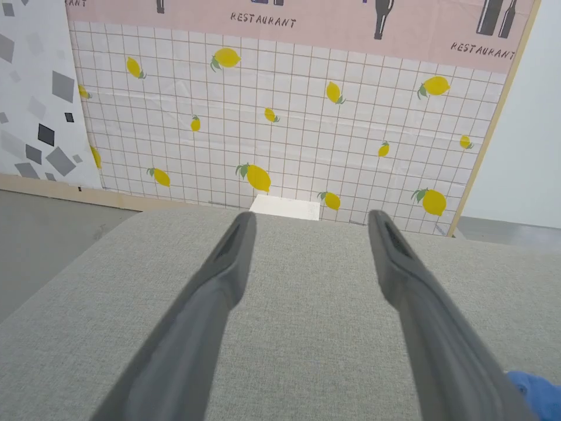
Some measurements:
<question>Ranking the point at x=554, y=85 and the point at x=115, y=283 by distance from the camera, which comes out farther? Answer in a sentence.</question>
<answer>Comparing the point at x=554, y=85 with the point at x=115, y=283, the object at greater depth is the point at x=554, y=85.</answer>
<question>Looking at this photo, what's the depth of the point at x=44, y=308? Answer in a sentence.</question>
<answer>The camera's distance to the point at x=44, y=308 comes out to 29.9 cm.</answer>
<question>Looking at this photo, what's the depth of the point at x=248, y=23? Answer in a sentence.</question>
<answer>From the viewpoint of this photo, the point at x=248, y=23 is 74.8 cm away.</answer>
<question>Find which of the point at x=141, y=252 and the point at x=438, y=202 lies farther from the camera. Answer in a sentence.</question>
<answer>For the point at x=141, y=252 versus the point at x=438, y=202, the deeper object is the point at x=438, y=202.</answer>
